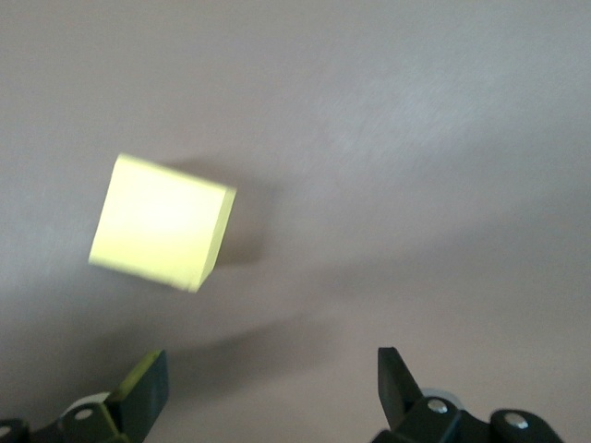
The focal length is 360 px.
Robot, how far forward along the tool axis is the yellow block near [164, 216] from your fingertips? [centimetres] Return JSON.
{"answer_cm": 5.1}
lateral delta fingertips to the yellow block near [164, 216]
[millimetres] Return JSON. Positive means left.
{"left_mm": 66}
